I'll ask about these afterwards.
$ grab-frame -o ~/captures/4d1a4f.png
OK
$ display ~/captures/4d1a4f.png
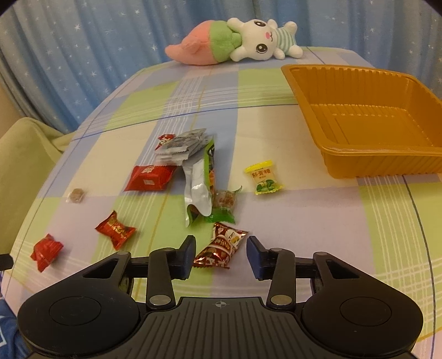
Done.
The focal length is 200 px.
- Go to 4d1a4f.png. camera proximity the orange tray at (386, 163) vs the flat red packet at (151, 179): The orange tray.
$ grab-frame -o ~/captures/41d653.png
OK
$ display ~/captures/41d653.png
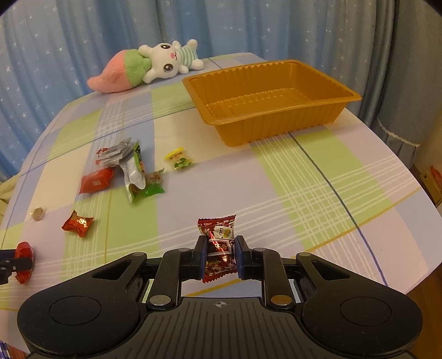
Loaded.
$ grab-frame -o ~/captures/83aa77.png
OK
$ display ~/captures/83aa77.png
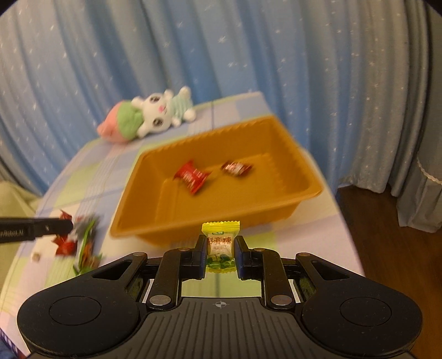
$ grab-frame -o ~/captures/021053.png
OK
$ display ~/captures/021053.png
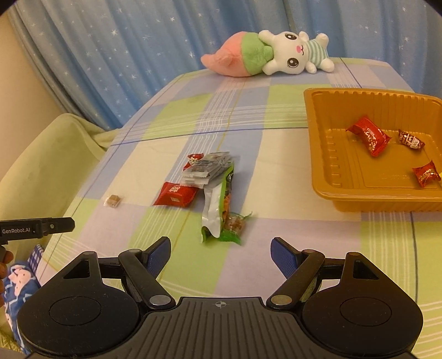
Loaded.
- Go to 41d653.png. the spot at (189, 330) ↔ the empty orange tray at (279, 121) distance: 29.3 centimetres.
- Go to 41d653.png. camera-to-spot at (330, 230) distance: 20.4 centimetres.
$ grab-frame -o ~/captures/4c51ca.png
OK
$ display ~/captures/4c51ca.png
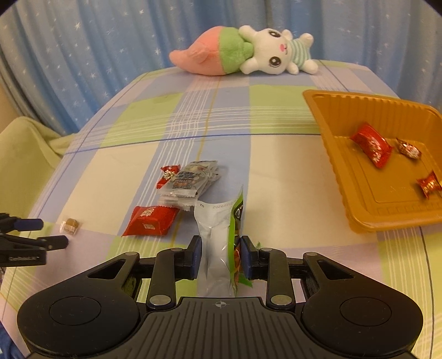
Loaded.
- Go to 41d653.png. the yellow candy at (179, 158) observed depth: 28.9 centimetres.
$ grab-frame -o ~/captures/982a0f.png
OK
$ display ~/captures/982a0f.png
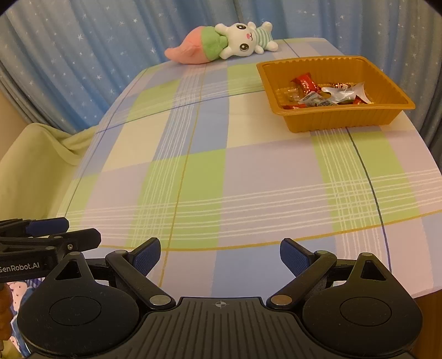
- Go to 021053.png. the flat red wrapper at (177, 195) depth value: 27.4 centimetres.
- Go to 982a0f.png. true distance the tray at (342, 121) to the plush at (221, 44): 46.7 centimetres.
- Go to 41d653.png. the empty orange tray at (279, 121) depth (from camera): 28.5 centimetres.
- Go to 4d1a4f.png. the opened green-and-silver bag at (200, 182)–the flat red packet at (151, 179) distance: 6.6 centimetres.
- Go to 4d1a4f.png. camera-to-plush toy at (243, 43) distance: 42.6 centimetres.
